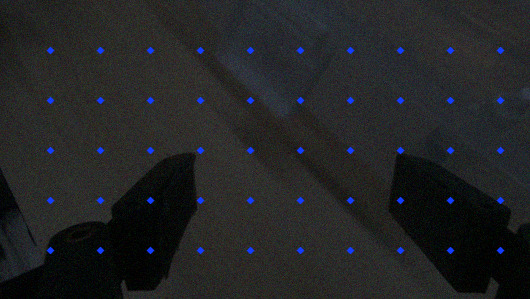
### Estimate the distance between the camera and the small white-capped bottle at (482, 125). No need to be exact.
I'd say 11 centimetres.

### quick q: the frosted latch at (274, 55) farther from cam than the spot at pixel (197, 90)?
no

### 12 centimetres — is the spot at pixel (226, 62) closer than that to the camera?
no

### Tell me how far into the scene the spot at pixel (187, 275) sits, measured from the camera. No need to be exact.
Roughly 18 centimetres.

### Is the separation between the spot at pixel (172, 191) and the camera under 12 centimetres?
yes

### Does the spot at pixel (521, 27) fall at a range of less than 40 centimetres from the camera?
yes

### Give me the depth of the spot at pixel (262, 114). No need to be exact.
The camera is 22 centimetres from the spot at pixel (262, 114).

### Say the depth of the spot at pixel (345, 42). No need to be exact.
Around 13 centimetres.

